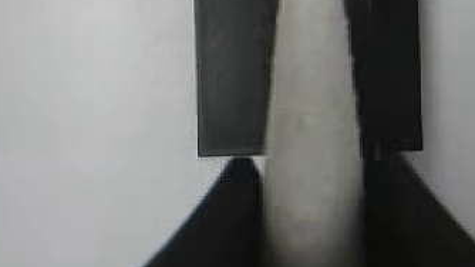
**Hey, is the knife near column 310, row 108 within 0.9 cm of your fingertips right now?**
No

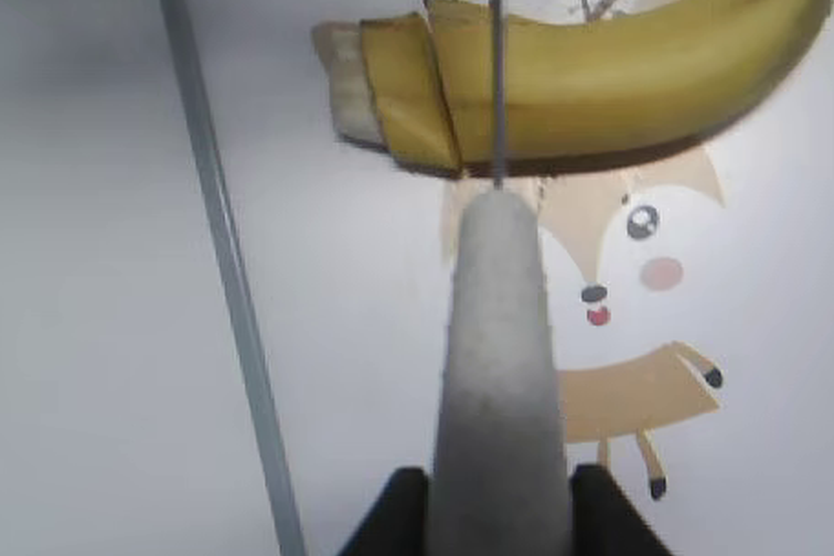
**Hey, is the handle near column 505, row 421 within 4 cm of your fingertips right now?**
Yes

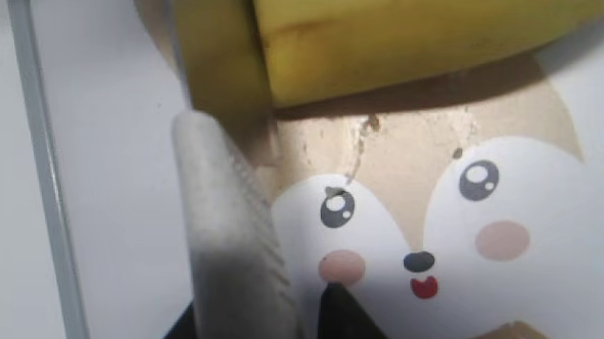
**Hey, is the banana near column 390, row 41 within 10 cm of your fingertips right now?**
Yes

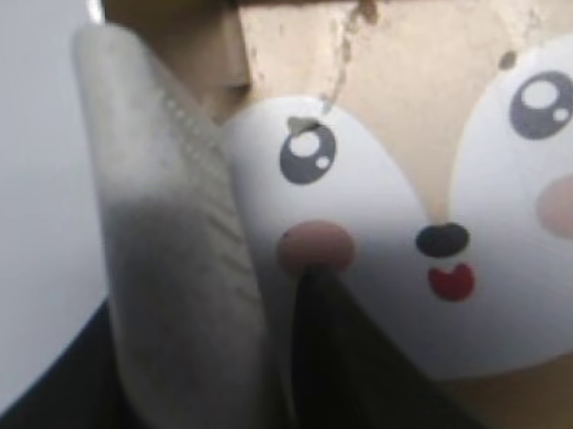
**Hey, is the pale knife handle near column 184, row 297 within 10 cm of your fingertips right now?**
Yes

